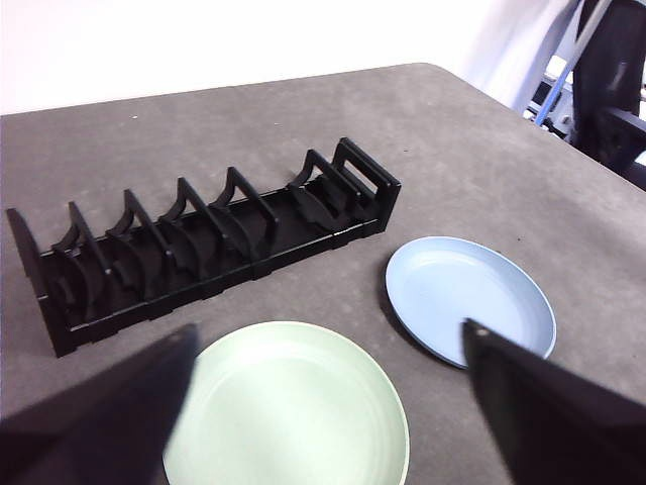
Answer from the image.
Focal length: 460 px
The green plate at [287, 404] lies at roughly 41.1 centimeters from the camera.
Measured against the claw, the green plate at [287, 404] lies left.
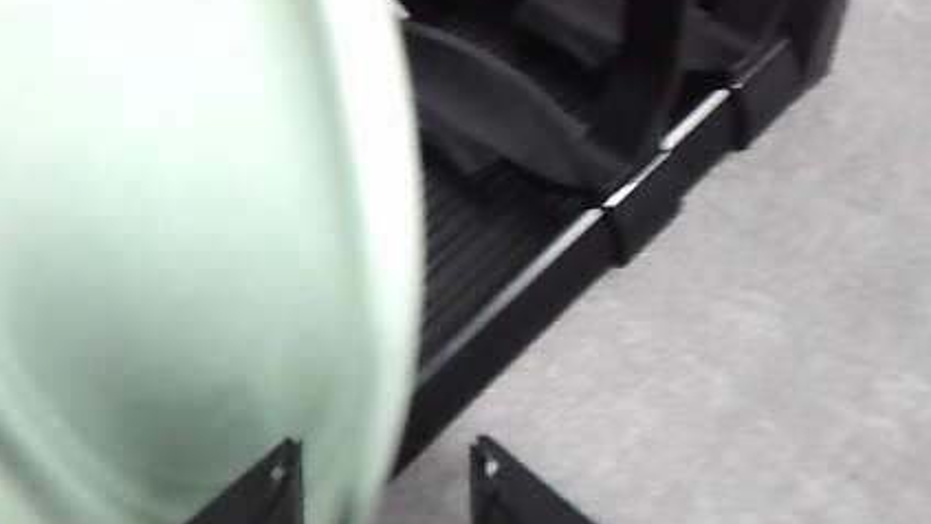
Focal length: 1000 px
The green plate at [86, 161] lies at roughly 19.5 centimeters from the camera.
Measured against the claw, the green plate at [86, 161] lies left.
